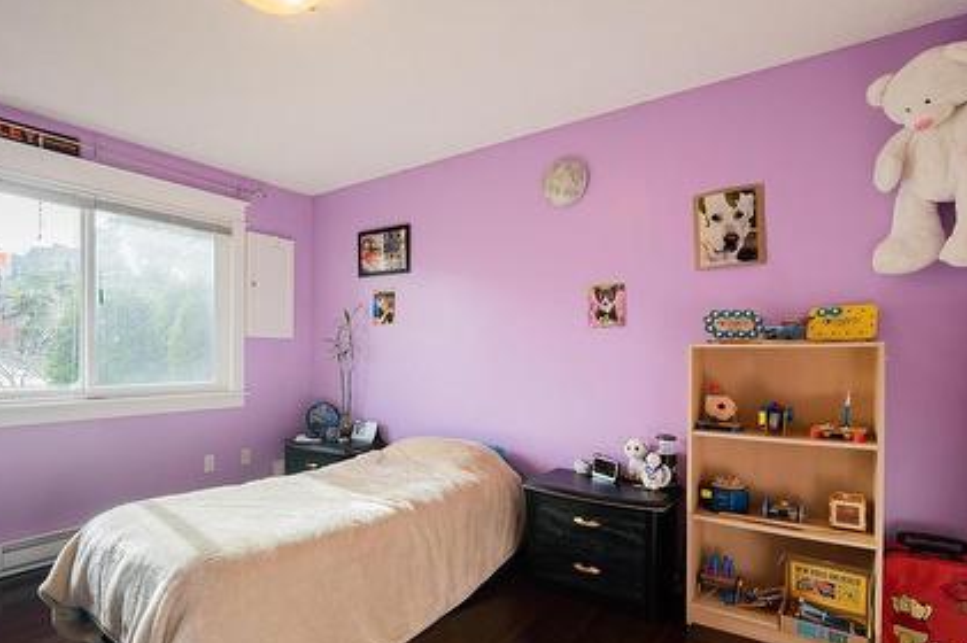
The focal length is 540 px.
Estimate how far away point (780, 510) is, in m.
2.19
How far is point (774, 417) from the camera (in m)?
2.18
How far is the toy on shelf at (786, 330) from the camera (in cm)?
210.5
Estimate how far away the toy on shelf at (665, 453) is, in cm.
250.2
